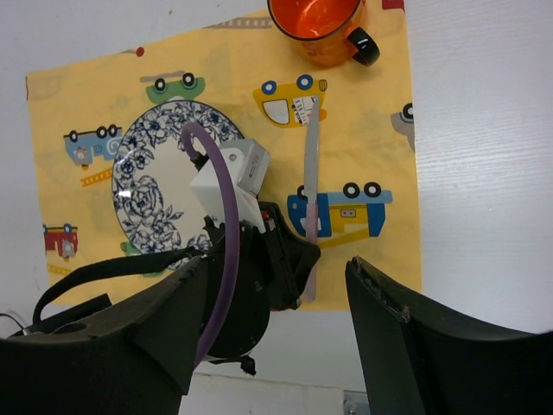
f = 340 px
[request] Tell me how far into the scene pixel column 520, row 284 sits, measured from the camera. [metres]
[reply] 0.333 metres
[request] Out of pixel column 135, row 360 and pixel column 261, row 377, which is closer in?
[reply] pixel column 135, row 360
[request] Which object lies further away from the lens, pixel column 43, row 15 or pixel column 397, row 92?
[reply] pixel column 43, row 15
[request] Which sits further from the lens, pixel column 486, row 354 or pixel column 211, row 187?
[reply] pixel column 211, row 187
